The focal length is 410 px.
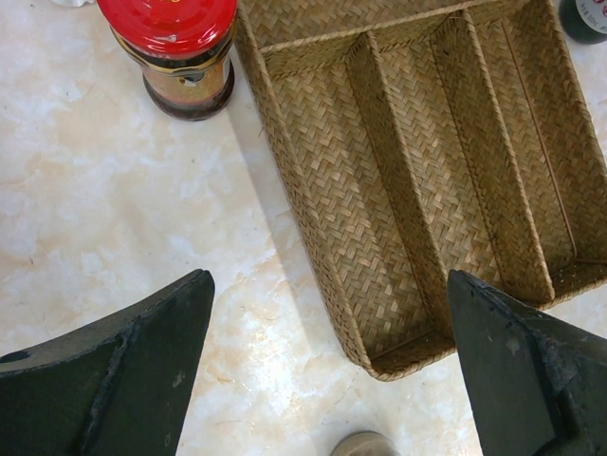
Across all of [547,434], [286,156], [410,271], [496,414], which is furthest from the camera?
[410,271]

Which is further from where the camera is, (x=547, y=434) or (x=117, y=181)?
(x=117, y=181)

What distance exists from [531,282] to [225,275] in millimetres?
256

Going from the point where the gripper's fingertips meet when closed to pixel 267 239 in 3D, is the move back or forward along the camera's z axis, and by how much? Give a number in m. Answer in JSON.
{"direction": "forward", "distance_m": 0.193}

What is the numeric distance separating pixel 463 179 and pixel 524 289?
0.366 feet

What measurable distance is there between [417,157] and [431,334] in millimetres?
158

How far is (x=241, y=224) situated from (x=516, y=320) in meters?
0.266

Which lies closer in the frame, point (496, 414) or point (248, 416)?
point (496, 414)

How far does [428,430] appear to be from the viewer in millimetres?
362

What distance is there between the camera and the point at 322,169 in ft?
1.147

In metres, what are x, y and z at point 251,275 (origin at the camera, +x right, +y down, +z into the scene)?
(-0.042, 0.038, 0.339)

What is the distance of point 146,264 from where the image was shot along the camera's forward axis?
32.5cm

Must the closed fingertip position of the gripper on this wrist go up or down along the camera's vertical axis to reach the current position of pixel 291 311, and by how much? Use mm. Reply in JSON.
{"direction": "down", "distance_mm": 50}

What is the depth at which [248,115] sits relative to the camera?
1.120ft

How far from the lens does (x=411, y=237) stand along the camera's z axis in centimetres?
33.7

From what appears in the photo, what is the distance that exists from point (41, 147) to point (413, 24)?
0.299m

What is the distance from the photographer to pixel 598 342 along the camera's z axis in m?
0.081

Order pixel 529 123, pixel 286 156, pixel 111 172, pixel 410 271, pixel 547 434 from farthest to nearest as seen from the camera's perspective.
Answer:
pixel 529 123 → pixel 410 271 → pixel 111 172 → pixel 286 156 → pixel 547 434

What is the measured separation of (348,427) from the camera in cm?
34.9

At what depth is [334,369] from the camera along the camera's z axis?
349 millimetres

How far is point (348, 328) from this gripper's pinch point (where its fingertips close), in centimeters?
16.0

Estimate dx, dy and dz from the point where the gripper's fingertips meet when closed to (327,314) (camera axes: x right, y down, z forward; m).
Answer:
(0.012, 0.054, 0.199)

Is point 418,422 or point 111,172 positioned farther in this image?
point 418,422

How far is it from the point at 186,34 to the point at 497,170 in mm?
262

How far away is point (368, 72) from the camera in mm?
314

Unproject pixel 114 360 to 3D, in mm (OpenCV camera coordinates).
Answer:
(-38, 27, 84)

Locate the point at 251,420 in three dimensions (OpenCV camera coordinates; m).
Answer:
(-0.042, 0.157, 0.336)
